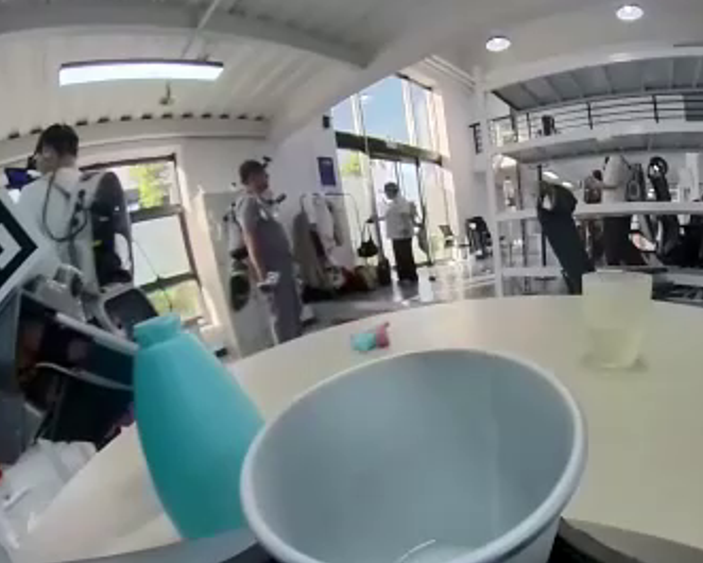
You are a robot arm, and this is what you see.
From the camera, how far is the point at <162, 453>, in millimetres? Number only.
143
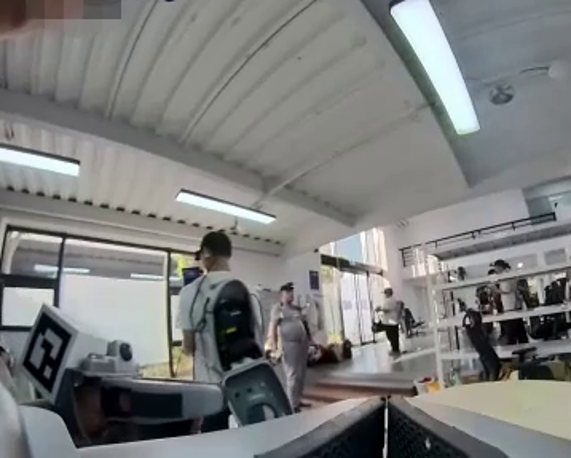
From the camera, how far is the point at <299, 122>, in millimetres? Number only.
2210
